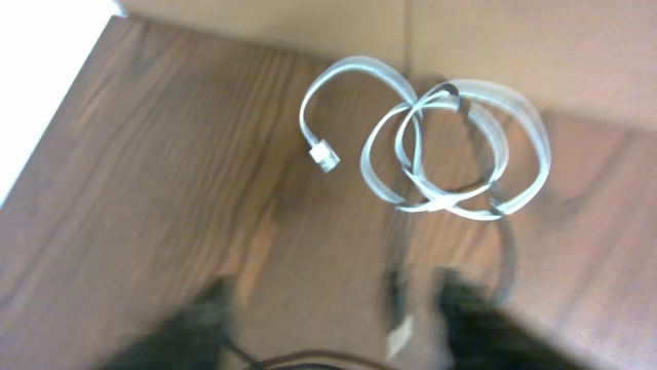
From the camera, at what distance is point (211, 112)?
358 millimetres

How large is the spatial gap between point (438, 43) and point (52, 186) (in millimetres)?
444

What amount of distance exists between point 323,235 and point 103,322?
9.35 inches

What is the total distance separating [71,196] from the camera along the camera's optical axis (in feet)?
1.234

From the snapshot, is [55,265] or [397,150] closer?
[397,150]

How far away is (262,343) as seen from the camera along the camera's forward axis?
0.281 m

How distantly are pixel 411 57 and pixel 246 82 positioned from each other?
0.172 m

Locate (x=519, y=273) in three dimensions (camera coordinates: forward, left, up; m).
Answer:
(0.248, -0.146, -0.068)

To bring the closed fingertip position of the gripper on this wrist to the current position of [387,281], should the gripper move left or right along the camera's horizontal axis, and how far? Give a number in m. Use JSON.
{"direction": "right", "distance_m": 0.050}

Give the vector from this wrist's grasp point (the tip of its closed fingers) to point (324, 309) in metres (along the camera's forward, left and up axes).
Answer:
(0.181, 0.000, -0.070)

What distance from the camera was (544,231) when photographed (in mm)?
251

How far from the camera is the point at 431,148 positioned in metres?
0.289

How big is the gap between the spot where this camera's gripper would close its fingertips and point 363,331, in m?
0.191

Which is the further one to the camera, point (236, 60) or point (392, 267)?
point (236, 60)

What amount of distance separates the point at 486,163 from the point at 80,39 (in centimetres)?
49.5

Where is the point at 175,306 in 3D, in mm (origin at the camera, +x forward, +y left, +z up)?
(310, 141, -115)

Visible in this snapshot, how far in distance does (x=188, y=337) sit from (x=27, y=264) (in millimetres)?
427

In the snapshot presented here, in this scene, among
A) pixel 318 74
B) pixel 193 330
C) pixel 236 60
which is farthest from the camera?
pixel 236 60

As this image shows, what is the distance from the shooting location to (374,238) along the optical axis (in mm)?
281

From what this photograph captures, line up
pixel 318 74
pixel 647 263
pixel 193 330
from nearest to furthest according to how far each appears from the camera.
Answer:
pixel 193 330 < pixel 647 263 < pixel 318 74

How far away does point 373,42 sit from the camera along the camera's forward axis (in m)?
0.295

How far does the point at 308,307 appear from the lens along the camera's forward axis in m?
0.279

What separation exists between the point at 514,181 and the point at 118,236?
1.251 ft

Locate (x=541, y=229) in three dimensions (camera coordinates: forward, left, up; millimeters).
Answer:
(252, -165, -35)

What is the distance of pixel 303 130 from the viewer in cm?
32.3

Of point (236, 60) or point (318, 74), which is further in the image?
point (236, 60)

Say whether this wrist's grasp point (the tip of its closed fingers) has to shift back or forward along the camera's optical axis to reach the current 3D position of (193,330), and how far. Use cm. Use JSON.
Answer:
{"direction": "back", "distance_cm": 2.3}
